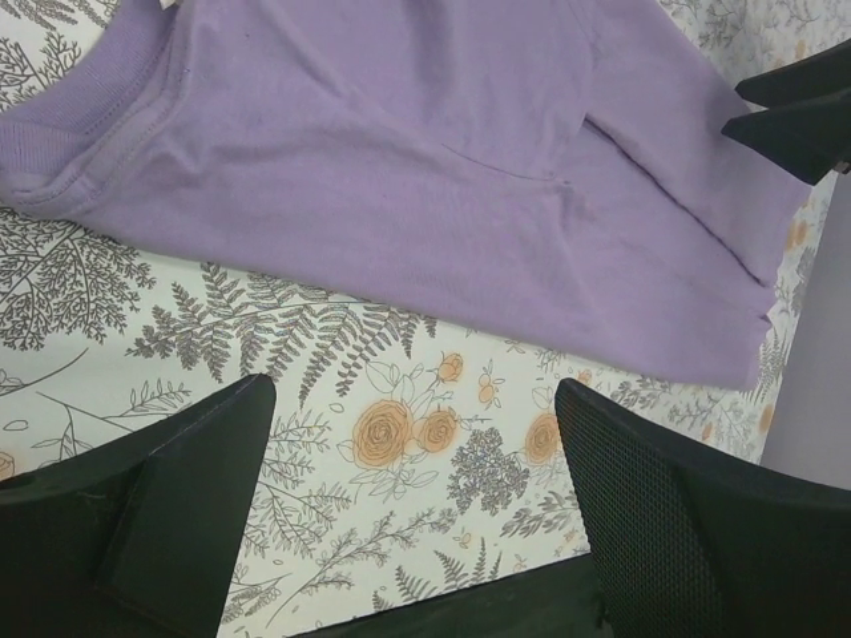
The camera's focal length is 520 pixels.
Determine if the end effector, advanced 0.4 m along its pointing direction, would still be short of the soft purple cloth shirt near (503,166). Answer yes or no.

No.

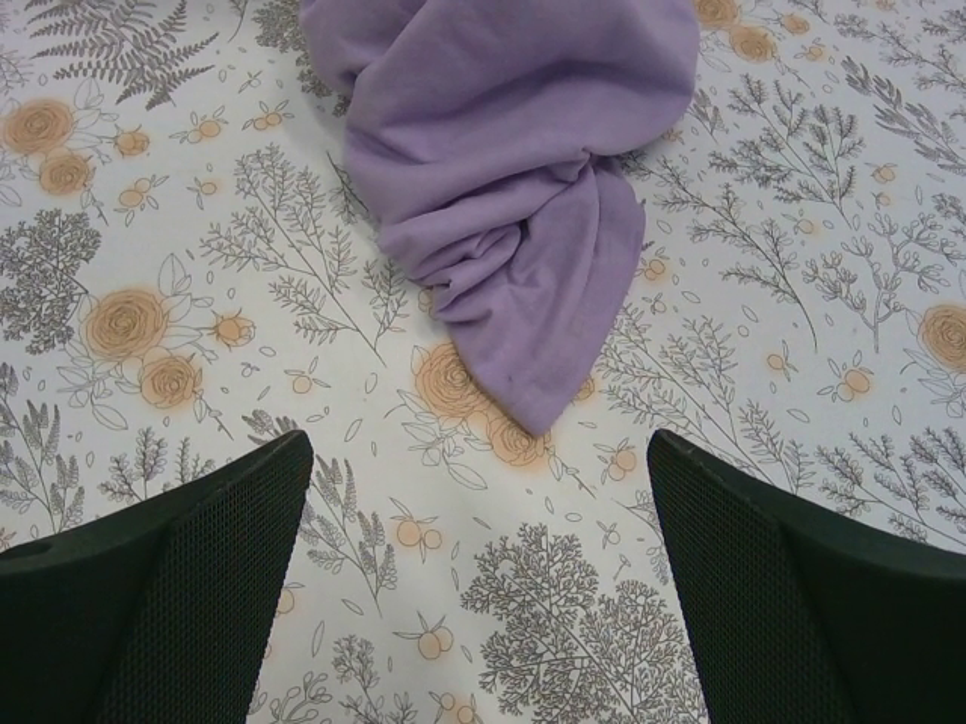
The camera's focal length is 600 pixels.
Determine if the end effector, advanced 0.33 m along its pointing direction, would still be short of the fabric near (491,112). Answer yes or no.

No.

